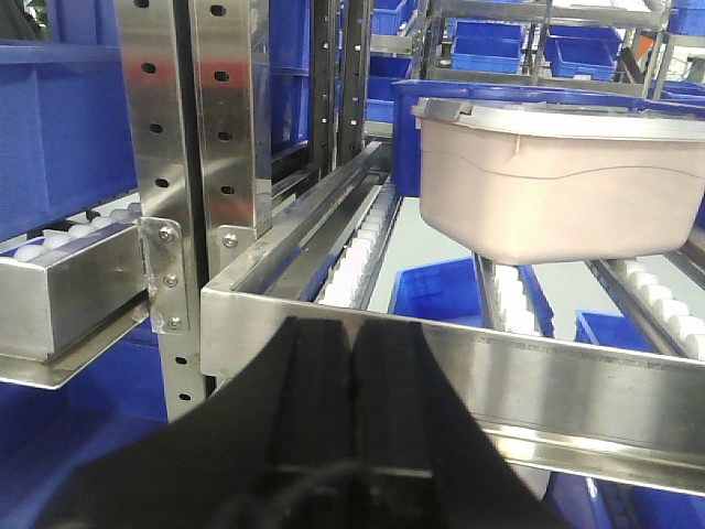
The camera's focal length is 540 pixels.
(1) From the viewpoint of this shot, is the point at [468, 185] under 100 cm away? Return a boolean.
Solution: True
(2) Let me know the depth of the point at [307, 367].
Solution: 9 cm.
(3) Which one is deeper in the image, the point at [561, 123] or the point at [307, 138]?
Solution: The point at [307, 138].
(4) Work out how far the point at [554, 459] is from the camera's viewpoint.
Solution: 36 cm.
